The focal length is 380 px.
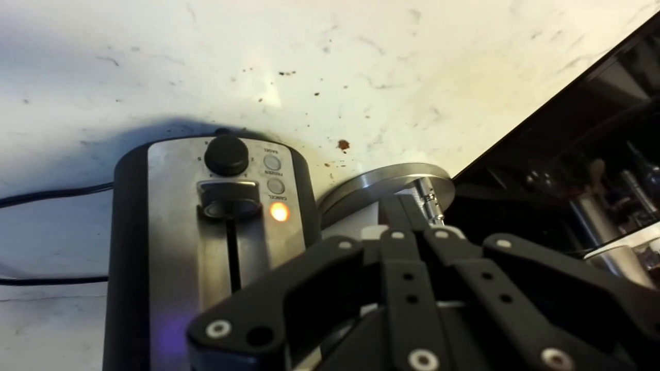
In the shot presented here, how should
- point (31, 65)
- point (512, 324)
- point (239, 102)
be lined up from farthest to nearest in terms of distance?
1. point (239, 102)
2. point (31, 65)
3. point (512, 324)

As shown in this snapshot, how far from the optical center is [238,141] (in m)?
0.257

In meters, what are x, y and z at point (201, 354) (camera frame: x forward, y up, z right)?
(0.079, -0.035, -0.028)

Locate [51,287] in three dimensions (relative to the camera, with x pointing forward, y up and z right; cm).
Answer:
(45.9, -12.3, -34.0)

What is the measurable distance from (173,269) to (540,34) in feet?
0.986

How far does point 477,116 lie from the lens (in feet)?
1.162

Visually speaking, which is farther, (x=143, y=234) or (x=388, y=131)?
(x=388, y=131)

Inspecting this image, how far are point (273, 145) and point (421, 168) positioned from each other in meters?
0.179

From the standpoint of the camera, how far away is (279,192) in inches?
10.46

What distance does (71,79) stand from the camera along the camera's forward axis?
0.747ft

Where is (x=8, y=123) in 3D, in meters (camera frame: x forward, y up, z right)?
(0.244, 0.041, -0.209)

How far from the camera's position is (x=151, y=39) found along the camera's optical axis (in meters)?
0.217

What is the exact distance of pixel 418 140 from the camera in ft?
1.206

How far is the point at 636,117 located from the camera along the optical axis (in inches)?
48.70

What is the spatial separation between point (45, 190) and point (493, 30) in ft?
1.203

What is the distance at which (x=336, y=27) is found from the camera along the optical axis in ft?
0.781

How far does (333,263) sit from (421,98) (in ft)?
0.775

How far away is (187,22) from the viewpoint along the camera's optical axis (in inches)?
8.41

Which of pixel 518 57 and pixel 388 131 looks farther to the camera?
pixel 388 131

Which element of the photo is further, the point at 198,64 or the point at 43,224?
the point at 43,224

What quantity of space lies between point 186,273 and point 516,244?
0.571ft

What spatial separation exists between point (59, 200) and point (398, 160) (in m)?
0.310

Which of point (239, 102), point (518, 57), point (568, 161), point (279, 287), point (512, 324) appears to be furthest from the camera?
point (568, 161)
